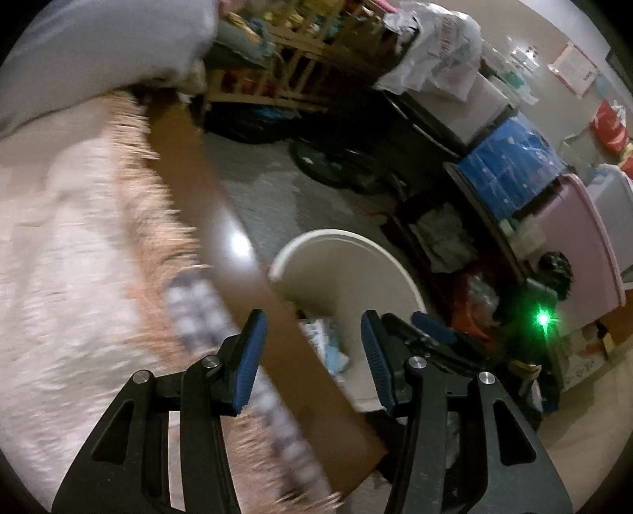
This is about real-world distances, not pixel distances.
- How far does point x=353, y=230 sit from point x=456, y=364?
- 86.4 cm
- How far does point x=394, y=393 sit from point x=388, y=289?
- 37.3 cm
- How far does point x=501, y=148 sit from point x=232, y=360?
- 97.7 cm
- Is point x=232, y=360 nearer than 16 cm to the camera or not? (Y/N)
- Y
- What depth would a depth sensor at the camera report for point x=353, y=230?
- 98.4 cm
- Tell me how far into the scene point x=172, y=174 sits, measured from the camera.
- 19.2 cm
